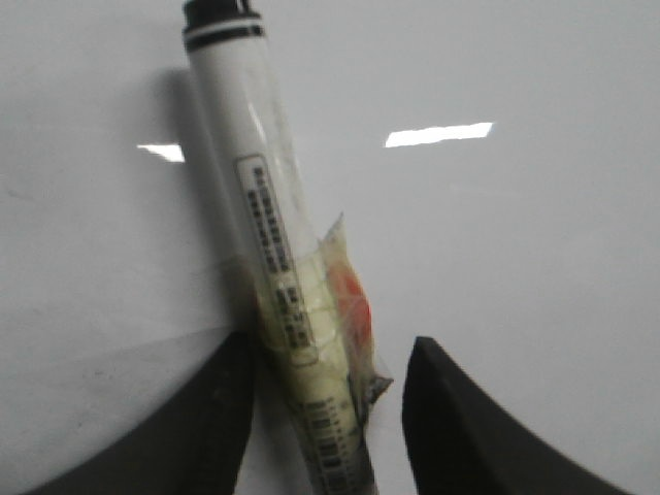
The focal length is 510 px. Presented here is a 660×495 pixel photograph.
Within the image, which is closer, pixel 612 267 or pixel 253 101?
pixel 253 101

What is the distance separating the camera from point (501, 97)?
0.476ft

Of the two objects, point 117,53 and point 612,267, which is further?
point 612,267

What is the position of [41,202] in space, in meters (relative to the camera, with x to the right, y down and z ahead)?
(-0.055, -0.005, 0.099)

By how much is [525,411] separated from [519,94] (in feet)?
0.320

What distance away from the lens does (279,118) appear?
10.2cm

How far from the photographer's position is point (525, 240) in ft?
0.506

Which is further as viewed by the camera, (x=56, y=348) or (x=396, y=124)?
(x=396, y=124)

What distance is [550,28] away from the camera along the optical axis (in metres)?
0.151

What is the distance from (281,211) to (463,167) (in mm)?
63

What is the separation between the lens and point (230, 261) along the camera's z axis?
11.6 cm

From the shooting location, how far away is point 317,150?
12.2cm

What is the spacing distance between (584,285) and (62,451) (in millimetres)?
154

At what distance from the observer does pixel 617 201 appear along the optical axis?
6.74 inches

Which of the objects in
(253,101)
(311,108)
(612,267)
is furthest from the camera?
(612,267)

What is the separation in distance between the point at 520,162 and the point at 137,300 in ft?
0.364

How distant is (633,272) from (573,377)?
43 millimetres

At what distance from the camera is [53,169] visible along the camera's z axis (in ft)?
0.324

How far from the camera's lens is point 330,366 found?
0.108 m

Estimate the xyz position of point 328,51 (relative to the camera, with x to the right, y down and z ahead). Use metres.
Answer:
(-0.001, -0.042, 0.121)

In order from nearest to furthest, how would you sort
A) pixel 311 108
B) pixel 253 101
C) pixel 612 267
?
1. pixel 253 101
2. pixel 311 108
3. pixel 612 267

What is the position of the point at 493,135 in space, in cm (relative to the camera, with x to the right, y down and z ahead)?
(4.6, -2.6, 14.5)

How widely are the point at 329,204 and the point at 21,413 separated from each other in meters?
0.077
